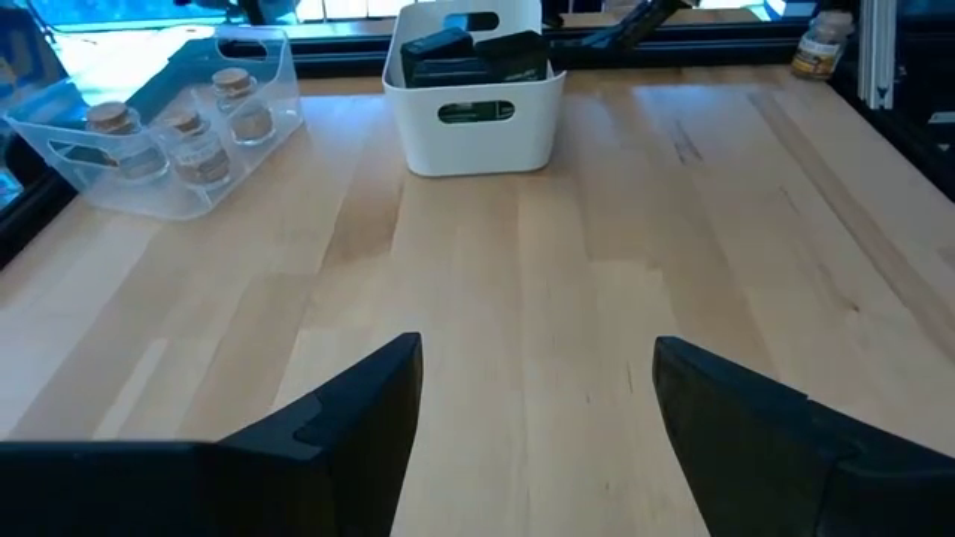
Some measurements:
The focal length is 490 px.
The side-to-side move that centers the gripper on the jar located at (x=243, y=106) is 8 inches to the left.
